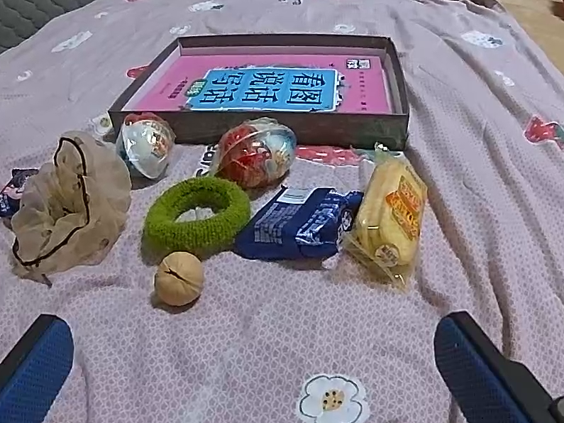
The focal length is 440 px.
Suppose the robot picks up the yellow biscuit pack, then the blue snack packet seen at (300, 233). Which way does its hand move between the picks, left or right?
a) left
b) right
a
If the blue snack packet seen at (300, 233) were pushed straight away from the walnut, which way would it move from the camera's view, right or left?
a) right
b) left
a
Of the two sideways gaps around the walnut, is the gap to the left border the larger one?
a) yes
b) no
b
Imagine arms parked at each side of the frame. Which arm, left or right, would need to stretch more to reach the yellow biscuit pack?
a) left
b) right
a
